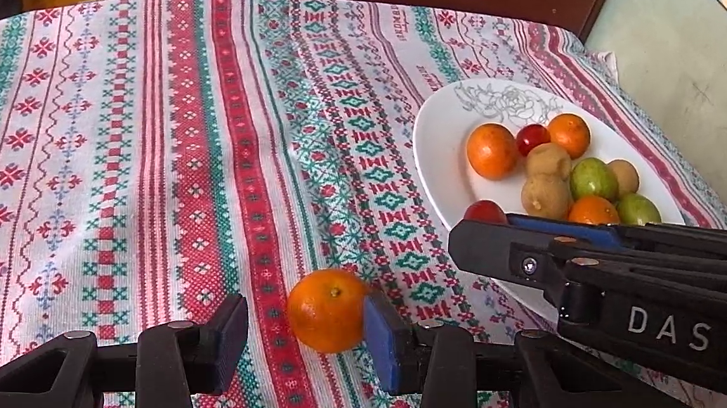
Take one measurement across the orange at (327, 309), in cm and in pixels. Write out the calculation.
Real size ≈ 3.1 cm
Edge pixels: (327, 268), (327, 352)
Size in the image = 352 - 268 = 84 px
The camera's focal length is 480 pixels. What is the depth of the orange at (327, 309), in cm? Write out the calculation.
Depth = focal length * real size / size in the image = 480 * 3.1 / 84 = 17.7 cm
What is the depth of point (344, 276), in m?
0.174
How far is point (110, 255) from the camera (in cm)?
18.7
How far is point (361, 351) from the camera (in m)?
0.180
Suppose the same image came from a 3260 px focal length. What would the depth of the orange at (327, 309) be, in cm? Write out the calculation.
Depth = focal length * real size / size in the image = 3260 * 3.1 / 84 = 120.3 cm
